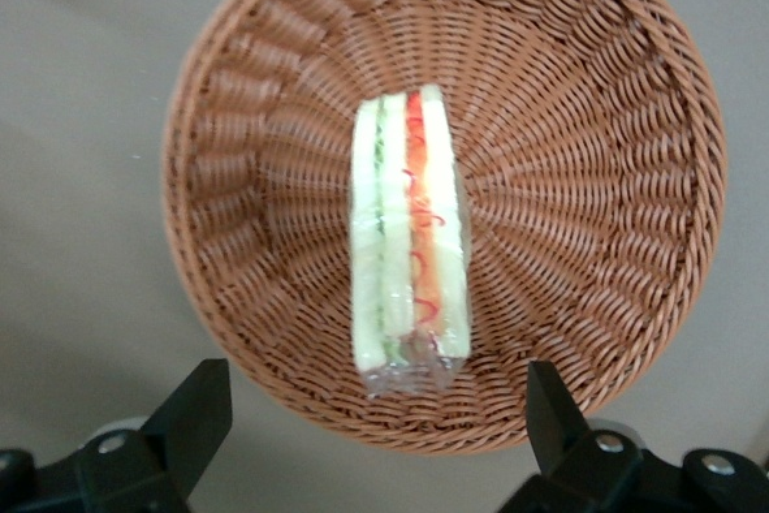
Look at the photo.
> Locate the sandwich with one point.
(405,240)
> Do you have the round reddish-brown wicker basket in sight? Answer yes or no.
yes
